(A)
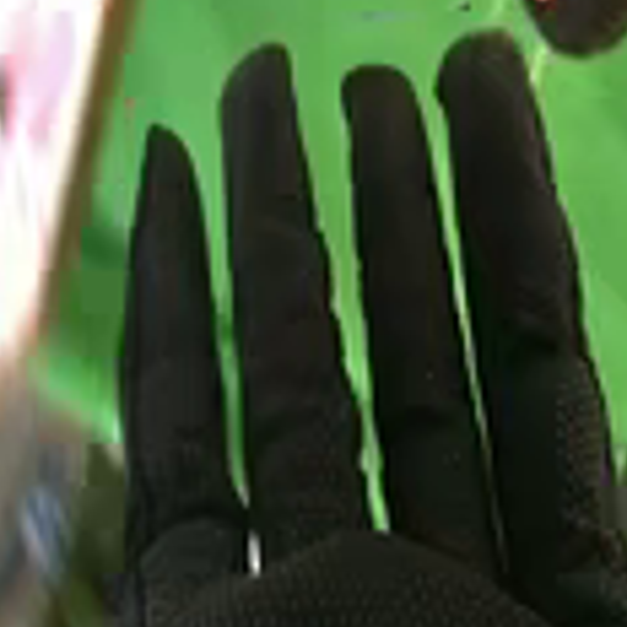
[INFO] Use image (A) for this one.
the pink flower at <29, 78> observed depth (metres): 0.33
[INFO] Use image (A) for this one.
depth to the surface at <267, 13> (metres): 1.36
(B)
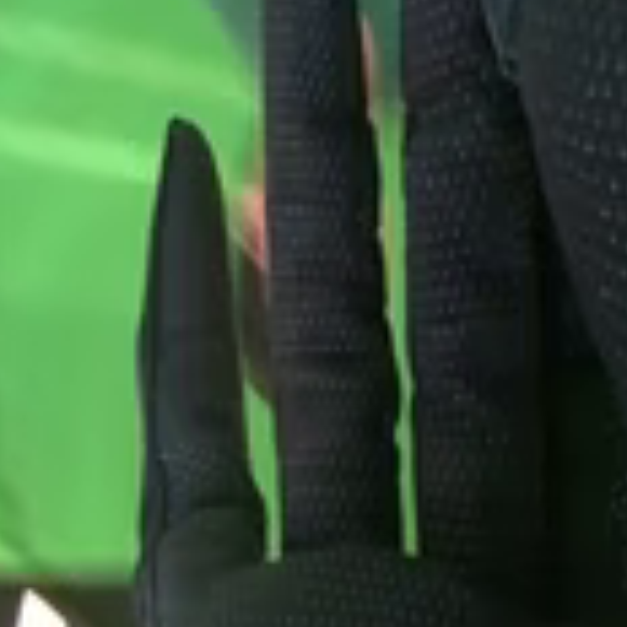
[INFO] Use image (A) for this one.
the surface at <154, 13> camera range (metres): 1.41
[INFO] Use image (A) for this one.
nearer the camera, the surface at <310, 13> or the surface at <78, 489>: surface at <310, 13>
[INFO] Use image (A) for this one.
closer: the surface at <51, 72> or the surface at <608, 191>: surface at <51, 72>
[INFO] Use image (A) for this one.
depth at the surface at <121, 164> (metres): 1.50
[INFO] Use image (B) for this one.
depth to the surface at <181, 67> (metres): 1.24
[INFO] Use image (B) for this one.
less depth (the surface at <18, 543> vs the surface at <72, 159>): surface at <72, 159>
